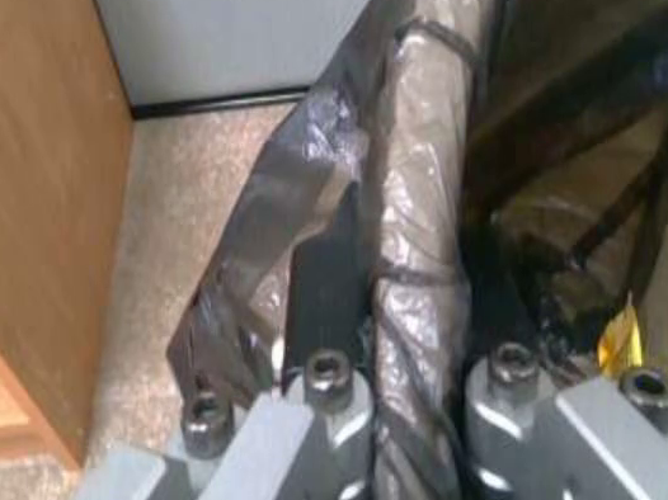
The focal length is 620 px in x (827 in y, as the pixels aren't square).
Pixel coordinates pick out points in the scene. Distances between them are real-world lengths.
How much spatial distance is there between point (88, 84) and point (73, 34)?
4.0 centimetres

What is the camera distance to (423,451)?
10.3 centimetres

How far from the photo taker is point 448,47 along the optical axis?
4.65 inches

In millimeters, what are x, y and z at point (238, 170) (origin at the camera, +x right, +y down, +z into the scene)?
(-100, -63, 659)

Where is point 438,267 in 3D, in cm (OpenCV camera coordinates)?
(1.9, 0.2, 11.2)

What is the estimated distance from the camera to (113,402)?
549 millimetres

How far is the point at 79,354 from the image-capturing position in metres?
0.54

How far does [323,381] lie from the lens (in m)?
0.10

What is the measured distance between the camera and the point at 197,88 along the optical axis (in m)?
0.67

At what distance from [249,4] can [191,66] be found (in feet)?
0.30

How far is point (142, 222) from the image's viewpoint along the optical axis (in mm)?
634

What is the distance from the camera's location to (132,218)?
63.6 cm

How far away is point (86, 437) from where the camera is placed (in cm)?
54.1

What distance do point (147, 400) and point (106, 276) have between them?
0.348 ft

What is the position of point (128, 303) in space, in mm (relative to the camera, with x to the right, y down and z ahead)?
(-193, 37, 593)
